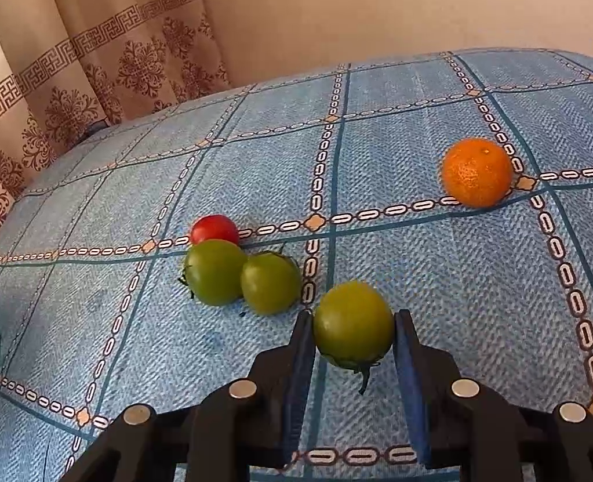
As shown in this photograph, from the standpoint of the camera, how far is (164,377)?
6.62 inches

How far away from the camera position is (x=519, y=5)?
67.1 cm

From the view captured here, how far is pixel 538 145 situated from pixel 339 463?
8.29 inches

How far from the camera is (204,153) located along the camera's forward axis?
0.31 metres

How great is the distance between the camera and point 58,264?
26.8cm

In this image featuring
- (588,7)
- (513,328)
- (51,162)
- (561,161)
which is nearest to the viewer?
(513,328)

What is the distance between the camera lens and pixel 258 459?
0.07m

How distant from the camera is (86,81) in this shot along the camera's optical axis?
21.28 inches

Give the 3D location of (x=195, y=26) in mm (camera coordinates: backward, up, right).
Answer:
(-888, 618, -321)

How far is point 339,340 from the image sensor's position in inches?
4.28

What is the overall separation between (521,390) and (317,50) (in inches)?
40.60

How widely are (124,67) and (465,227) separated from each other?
30.56 inches

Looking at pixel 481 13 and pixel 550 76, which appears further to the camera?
pixel 481 13

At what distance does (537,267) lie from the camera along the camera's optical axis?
0.14 m

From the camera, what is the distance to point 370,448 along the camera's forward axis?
117 millimetres

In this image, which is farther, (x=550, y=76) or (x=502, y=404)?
(x=550, y=76)

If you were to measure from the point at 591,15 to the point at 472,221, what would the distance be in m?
1.05

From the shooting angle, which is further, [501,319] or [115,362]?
[115,362]

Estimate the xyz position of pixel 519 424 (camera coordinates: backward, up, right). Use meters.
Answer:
(-0.061, -0.042, 0.048)

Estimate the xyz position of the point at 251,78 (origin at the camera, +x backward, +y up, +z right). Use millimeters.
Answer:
(-1044, 509, -157)

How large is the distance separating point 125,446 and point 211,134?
32.3 centimetres

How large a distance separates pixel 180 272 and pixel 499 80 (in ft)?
1.00

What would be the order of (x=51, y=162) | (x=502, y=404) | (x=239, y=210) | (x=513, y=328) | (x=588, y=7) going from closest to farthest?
(x=502, y=404), (x=513, y=328), (x=239, y=210), (x=51, y=162), (x=588, y=7)
